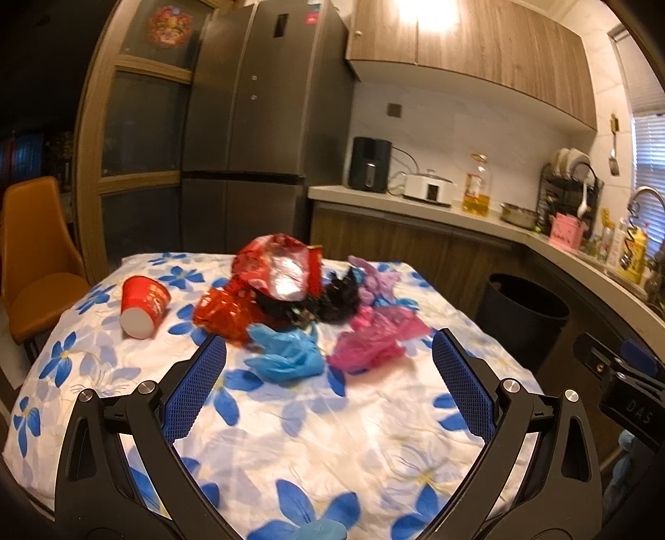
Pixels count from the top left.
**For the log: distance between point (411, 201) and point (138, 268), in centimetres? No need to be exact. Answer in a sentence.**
The vector from point (411, 201) to point (138, 268) has a length of 111 cm.

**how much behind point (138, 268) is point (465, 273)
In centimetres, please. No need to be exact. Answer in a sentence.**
The extra depth of point (465, 273) over point (138, 268) is 54 cm.

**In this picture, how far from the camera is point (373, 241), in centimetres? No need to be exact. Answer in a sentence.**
From the look of it, point (373, 241) is 107 cm from the camera.

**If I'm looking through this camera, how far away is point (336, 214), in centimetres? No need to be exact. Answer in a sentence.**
Looking through the camera, point (336, 214) is about 109 cm away.

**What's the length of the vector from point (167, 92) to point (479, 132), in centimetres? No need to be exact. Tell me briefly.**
Straight-line distance, point (167, 92) to point (479, 132): 181 cm.

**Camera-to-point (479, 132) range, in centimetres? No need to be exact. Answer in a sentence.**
The distance between the lens and point (479, 132) is 121 cm.

